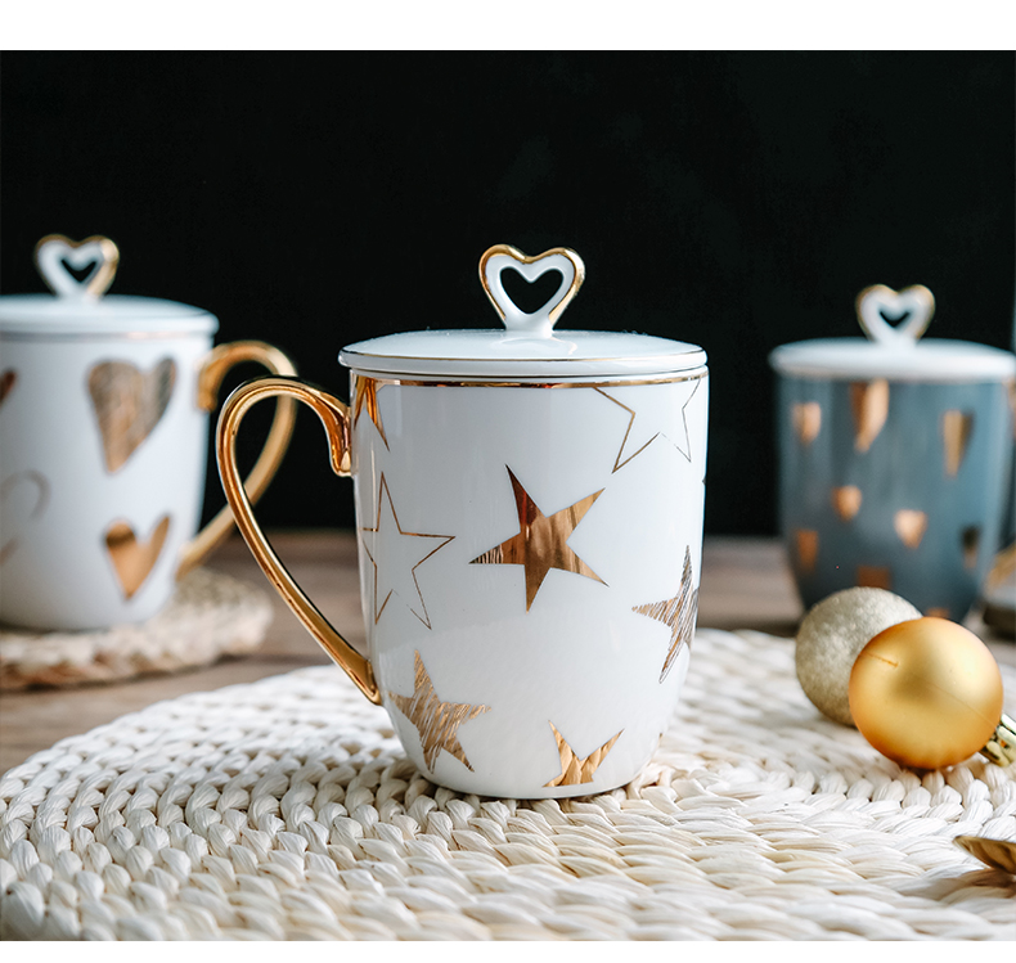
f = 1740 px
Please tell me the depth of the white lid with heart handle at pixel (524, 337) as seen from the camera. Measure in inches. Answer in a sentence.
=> Seen from the camera, the white lid with heart handle at pixel (524, 337) lies at a depth of 16.1 inches.
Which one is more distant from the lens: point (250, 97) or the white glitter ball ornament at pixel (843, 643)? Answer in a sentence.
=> Of point (250, 97) and the white glitter ball ornament at pixel (843, 643), the more distant from the viewpoint is point (250, 97).
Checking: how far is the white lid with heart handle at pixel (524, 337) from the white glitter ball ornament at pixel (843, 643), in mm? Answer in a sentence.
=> The distance of the white lid with heart handle at pixel (524, 337) from the white glitter ball ornament at pixel (843, 643) is about 130 millimeters.
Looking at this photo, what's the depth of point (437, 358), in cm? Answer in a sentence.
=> Relative to the camera, point (437, 358) sits at a depth of 38.5 centimeters.
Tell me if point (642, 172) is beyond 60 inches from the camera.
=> No
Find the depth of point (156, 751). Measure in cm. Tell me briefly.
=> Point (156, 751) lies at roughly 44.6 centimeters from the camera.
